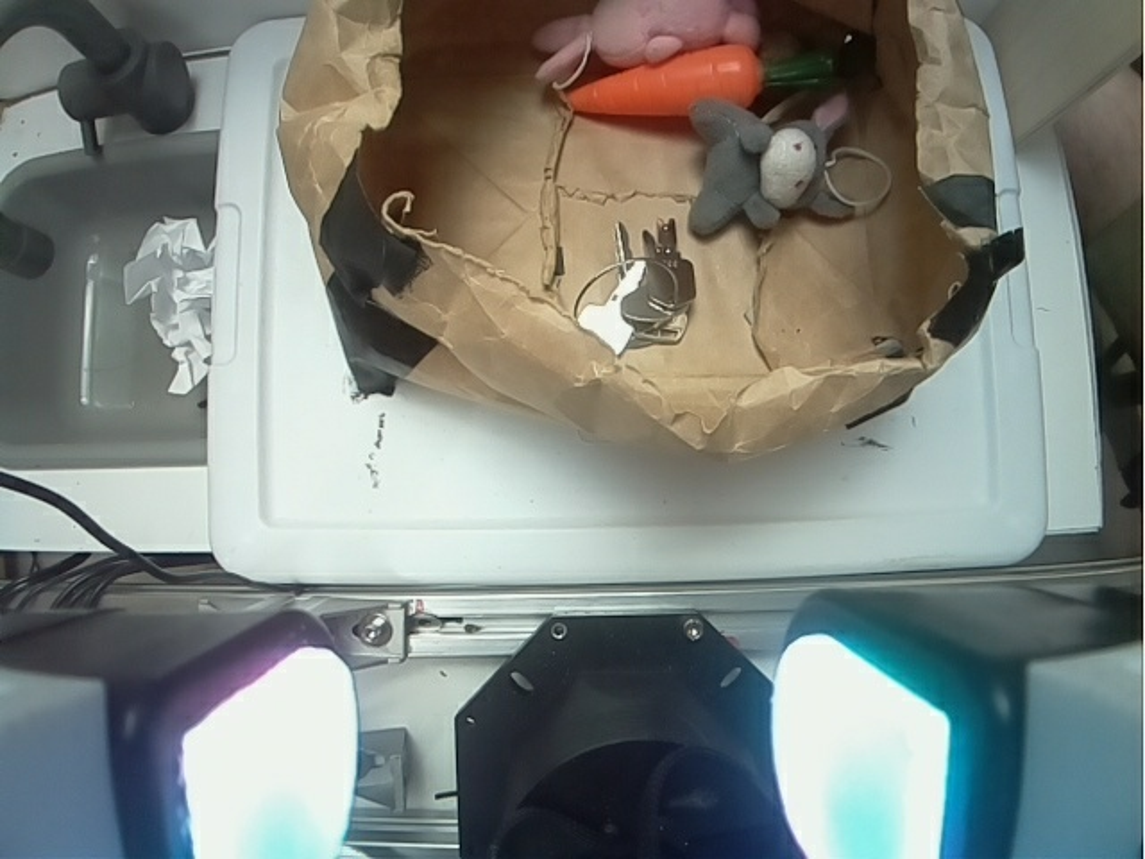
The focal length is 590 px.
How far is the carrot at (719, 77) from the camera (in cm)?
27.0
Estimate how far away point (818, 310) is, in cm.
28.6
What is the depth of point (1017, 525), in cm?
27.7
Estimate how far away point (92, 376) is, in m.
0.303
